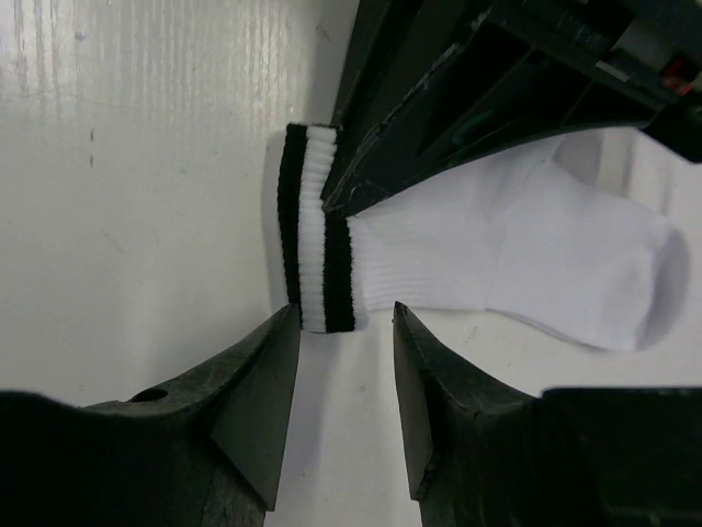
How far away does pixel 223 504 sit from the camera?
73mm

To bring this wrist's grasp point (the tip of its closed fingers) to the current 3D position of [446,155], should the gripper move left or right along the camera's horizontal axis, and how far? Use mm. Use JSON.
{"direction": "right", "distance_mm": 35}

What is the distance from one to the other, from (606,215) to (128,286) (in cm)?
24.0

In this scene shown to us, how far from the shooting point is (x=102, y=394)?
0.149 meters

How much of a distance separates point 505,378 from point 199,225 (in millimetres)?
172

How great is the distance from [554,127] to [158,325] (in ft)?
0.505

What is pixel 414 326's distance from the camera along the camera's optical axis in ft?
0.391

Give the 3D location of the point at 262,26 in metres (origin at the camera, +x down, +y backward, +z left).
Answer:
(-0.083, -0.151, 0.034)

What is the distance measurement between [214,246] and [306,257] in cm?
3.4

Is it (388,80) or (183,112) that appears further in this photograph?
(183,112)

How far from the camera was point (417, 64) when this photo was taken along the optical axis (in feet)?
0.378

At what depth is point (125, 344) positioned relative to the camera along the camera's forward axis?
150 mm

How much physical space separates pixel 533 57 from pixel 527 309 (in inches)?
5.57

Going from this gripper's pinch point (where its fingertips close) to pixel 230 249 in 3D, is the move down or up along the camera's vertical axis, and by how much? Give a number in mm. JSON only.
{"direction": "up", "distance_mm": 23}

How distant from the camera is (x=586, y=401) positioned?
0.033 metres

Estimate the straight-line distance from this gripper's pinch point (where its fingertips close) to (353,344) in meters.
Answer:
0.042

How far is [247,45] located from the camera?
0.150m

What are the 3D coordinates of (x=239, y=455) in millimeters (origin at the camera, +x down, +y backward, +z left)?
(36, -79, 22)

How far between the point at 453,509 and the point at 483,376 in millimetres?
28

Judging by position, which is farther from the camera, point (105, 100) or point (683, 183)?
point (683, 183)

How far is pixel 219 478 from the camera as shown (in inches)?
2.74

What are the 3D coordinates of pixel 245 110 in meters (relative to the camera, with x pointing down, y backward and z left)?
(-0.054, -0.154, 0.041)

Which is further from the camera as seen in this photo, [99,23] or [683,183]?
[683,183]

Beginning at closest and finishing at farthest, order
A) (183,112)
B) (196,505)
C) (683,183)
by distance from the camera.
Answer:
(196,505) → (183,112) → (683,183)

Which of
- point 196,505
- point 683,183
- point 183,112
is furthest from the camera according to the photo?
point 683,183

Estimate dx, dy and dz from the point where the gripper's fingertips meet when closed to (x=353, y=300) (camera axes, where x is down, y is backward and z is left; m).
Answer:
(-0.003, -0.023, -0.003)

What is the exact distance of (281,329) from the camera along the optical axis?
119 mm
